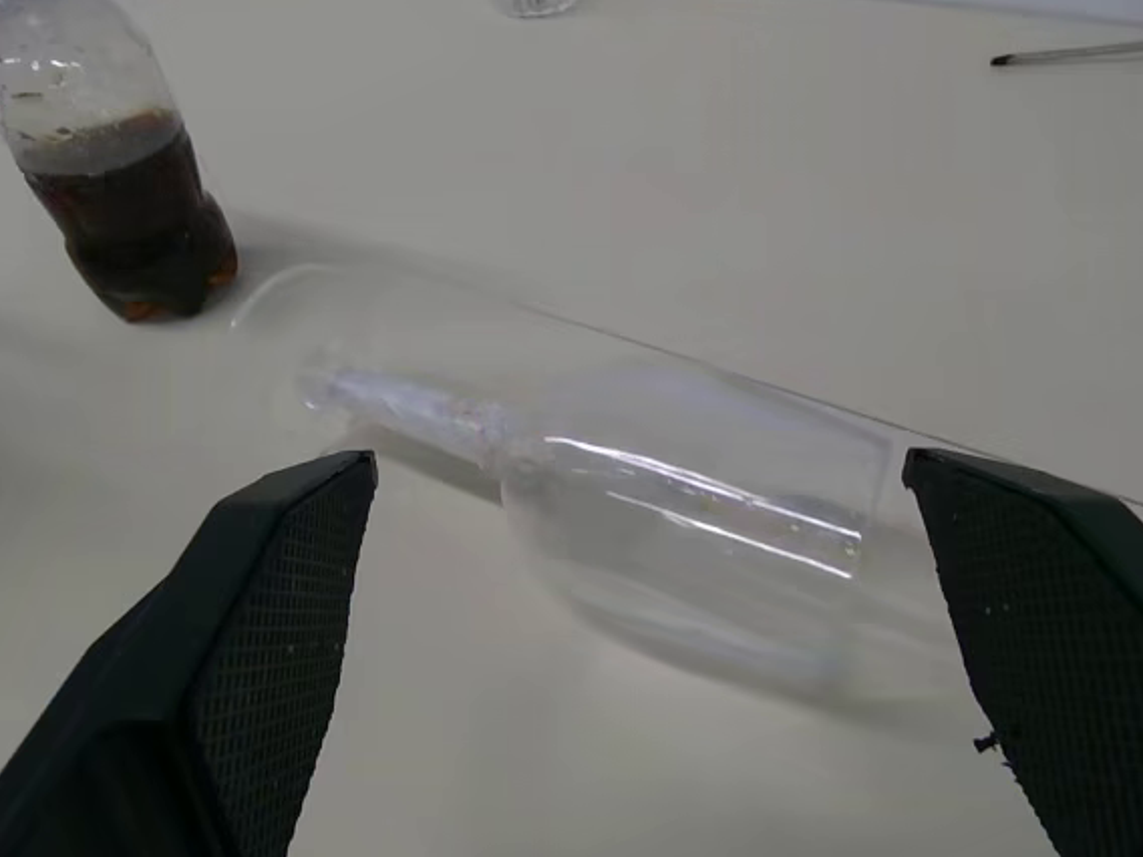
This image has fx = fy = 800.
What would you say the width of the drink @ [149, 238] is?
2.2 inches
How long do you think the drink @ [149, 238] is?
3.1 inches
